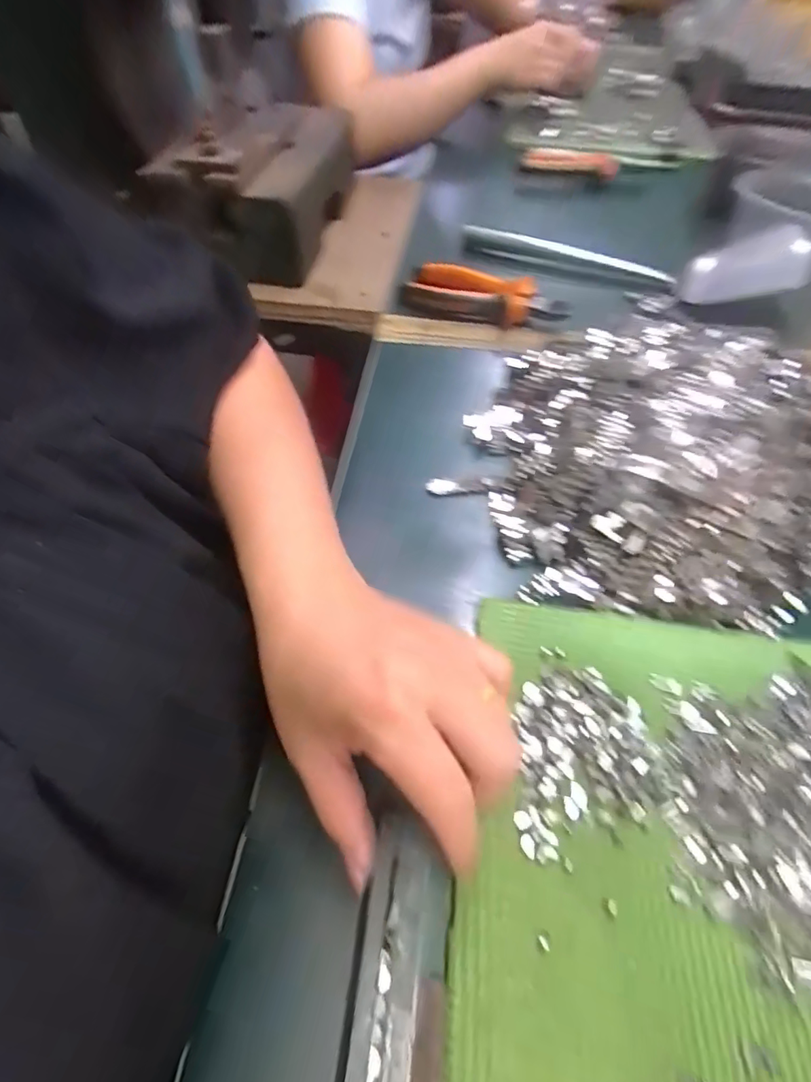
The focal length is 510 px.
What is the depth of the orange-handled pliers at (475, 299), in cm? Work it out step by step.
Opposite edges: (400, 289), (569, 313)
True span parallel to the image plane: about 14.8 cm
Span in the image = sqrt((569 - 400)^2 + (313 - 289)^2) = 171 px
Distance from the camera = focal length * true span / span in the image = 510 * 14.8 / 171 = 44.1 cm
